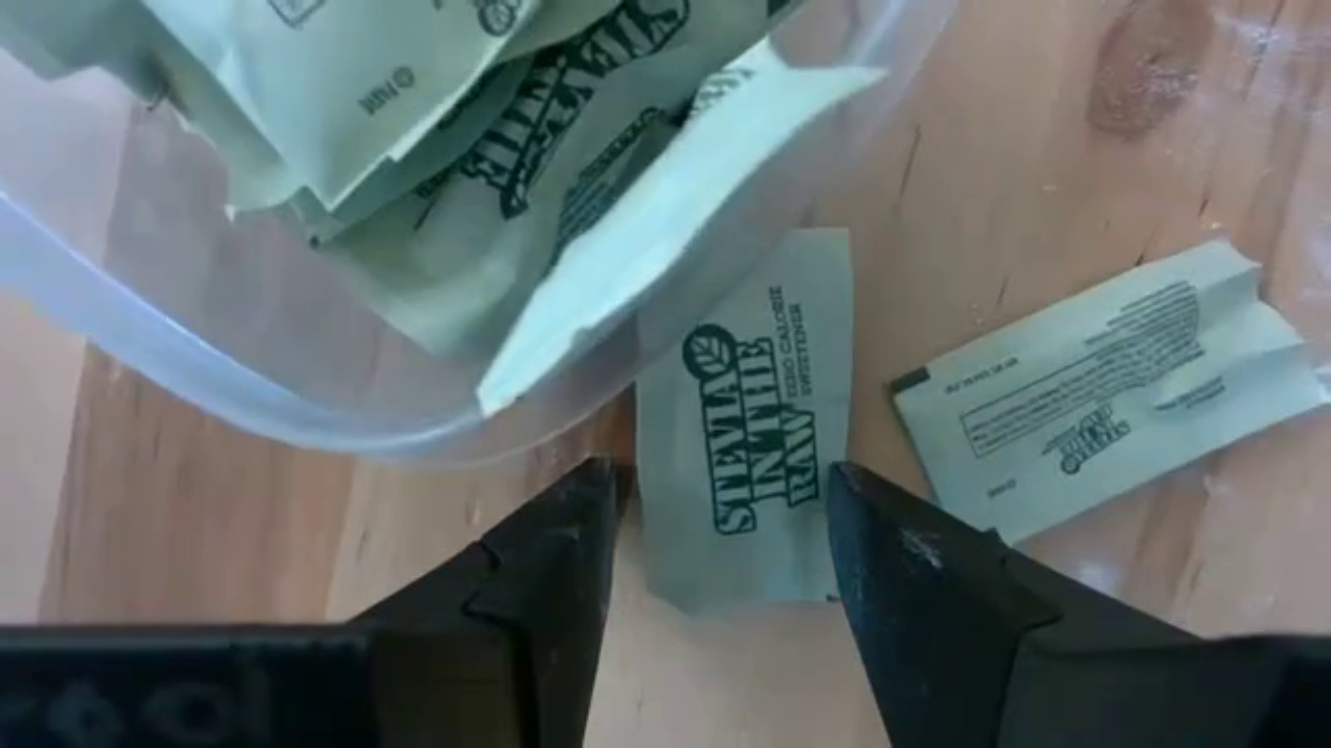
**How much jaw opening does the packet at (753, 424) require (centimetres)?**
Something like 3.3 centimetres.

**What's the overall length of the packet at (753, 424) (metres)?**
I'd put the packet at (753, 424) at 0.052 metres.

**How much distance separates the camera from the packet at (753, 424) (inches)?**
Its depth is about 4.2 inches.

